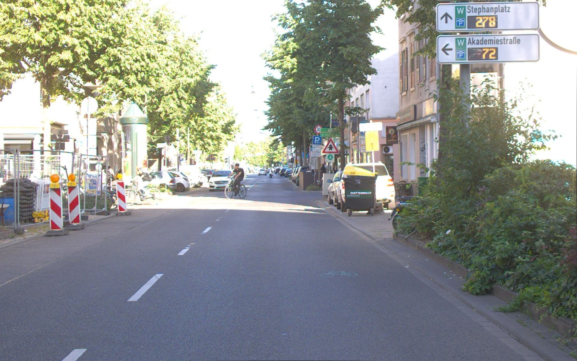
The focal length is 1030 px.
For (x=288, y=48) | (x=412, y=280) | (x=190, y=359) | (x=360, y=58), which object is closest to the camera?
(x=190, y=359)

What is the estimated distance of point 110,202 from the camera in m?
36.3

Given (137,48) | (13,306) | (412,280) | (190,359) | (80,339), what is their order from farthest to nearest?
(137,48), (412,280), (13,306), (80,339), (190,359)

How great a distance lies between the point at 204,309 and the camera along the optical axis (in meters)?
11.1

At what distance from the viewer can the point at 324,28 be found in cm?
4486

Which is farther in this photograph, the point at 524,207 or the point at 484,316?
the point at 524,207

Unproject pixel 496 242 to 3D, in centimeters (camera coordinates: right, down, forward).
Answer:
(246, 76, 1205)

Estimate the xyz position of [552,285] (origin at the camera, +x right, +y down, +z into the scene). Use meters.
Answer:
(2.70, 1.09, 10.45)

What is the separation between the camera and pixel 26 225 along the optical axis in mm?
24444

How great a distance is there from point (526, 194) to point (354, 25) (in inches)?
1289

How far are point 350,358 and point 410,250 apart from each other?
35.5ft

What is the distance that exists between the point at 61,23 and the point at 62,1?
107 cm

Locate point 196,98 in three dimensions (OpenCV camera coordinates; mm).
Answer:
(-5333, -4556, 60614)

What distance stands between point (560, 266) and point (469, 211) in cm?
351

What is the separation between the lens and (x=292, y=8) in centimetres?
4554

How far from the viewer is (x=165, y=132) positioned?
71.2 metres

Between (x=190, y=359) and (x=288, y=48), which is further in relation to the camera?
(x=288, y=48)

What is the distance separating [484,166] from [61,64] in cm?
2306

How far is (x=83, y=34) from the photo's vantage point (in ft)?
114

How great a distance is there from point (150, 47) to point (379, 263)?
2250 centimetres

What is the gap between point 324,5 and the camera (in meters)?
43.7

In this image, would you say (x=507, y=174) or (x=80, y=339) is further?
(x=507, y=174)

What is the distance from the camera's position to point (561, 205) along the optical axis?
12.3 meters
